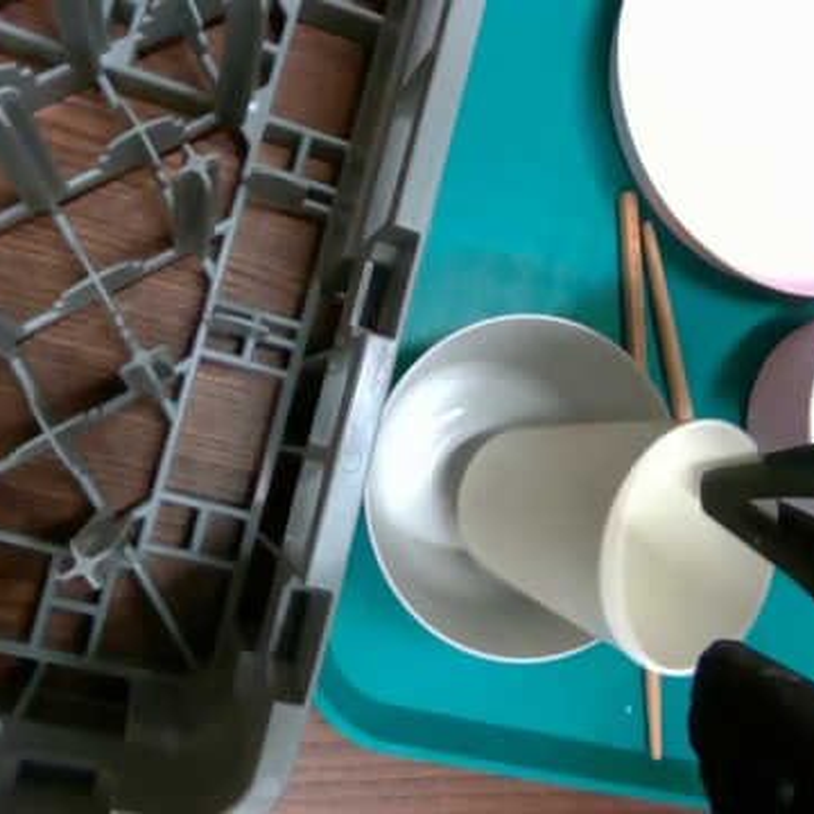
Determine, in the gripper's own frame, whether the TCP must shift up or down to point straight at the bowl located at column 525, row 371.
down
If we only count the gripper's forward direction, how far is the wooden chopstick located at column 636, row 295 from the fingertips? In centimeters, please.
23.1 centimetres
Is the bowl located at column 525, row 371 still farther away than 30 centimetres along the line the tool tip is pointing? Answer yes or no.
no
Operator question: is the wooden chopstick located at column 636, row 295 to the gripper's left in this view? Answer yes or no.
no
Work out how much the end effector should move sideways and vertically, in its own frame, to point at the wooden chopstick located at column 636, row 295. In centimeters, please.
right: 12.5 centimetres, down: 2.1 centimetres
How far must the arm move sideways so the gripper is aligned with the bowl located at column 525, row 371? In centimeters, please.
right: 7.1 centimetres
